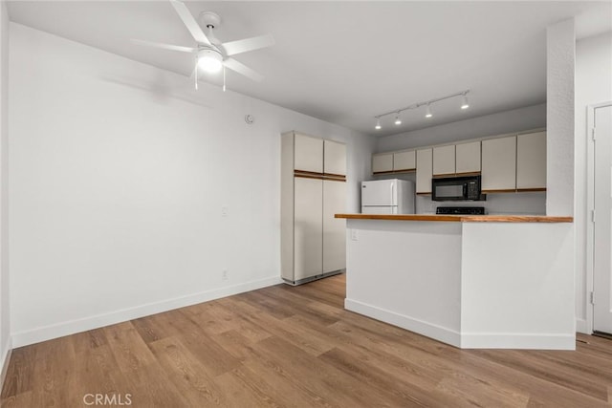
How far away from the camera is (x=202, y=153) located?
329 centimetres

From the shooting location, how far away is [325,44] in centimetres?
254

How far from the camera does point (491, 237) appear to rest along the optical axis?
220cm

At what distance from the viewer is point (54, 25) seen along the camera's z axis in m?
2.27

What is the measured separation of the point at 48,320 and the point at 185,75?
106 inches

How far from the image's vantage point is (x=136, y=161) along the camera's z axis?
280 cm

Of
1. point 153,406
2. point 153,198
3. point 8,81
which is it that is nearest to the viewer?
point 153,406

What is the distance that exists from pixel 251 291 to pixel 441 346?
229 centimetres

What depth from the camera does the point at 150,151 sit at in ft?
9.50

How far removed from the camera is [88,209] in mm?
2541

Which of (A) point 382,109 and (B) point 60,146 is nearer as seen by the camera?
(B) point 60,146

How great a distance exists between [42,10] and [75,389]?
2.67m

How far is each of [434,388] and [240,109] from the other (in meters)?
3.47

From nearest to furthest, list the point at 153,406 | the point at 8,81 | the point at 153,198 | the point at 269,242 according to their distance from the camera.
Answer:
1. the point at 153,406
2. the point at 8,81
3. the point at 153,198
4. the point at 269,242

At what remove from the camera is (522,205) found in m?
4.20

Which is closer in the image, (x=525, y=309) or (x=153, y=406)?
(x=153, y=406)

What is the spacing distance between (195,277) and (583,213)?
12.7ft

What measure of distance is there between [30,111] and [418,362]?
141 inches

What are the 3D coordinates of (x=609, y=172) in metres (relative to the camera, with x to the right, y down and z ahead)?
(2.56, -0.27, 2.37)

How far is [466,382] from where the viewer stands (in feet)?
5.79

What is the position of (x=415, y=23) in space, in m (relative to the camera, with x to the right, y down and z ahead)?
(0.87, -1.44, 2.23)

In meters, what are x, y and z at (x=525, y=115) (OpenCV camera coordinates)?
(3.27, -1.32, 4.18)

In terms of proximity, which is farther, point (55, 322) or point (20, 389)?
point (55, 322)
